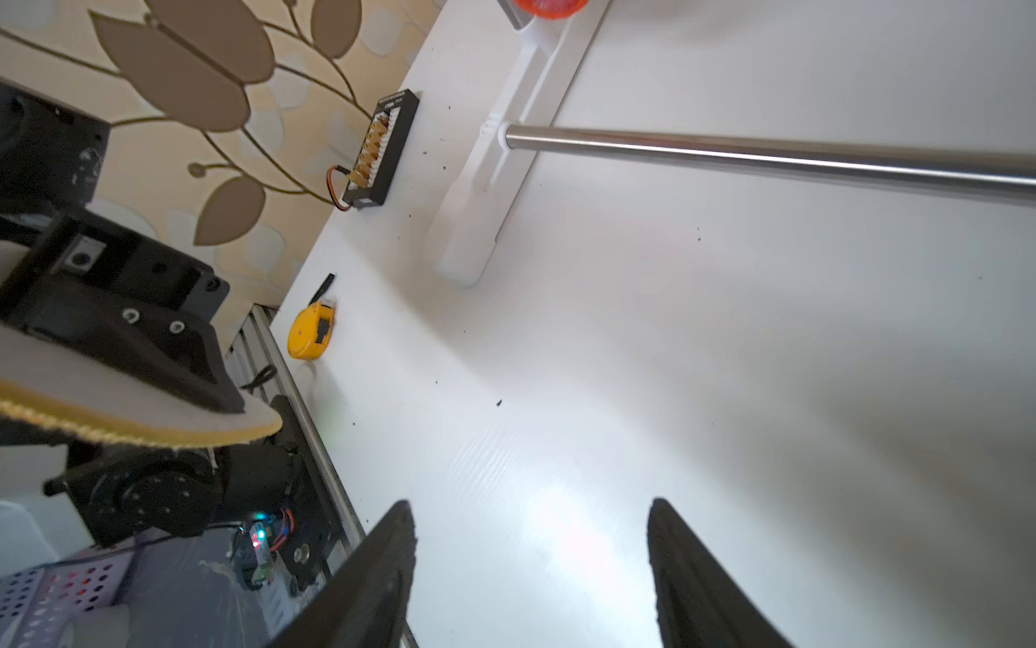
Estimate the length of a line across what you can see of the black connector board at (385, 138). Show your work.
Real span ≈ 14.9 cm
Edges: (359, 208), (405, 89)
Span in pixels = sqrt((405 - 359)^2 + (208 - 89)^2) = 128 px
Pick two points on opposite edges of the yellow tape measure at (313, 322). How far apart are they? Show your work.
Real span ≈ 10.1 cm
Edges: (303, 359), (326, 277)
Span in pixels = sqrt((326 - 303)^2 + (359 - 277)^2) = 85 px
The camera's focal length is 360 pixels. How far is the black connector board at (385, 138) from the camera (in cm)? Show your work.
Distance = focal length * real span / span in pixels = 360 * 14.9 / 128 = 41.9 cm
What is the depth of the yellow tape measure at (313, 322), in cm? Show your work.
Distance = focal length * real span / span in pixels = 360 * 10.1 / 85 = 42.8 cm
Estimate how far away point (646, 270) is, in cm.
22.9
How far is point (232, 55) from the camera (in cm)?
44.6
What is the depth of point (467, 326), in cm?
30.3
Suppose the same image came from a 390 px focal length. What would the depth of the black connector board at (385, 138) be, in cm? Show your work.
Distance = focal length * real span / span in pixels = 390 * 14.9 / 128 = 45.4 cm
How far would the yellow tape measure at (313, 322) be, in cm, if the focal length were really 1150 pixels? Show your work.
Distance = focal length * real span / span in pixels = 1150 * 10.1 / 85 = 136.6 cm
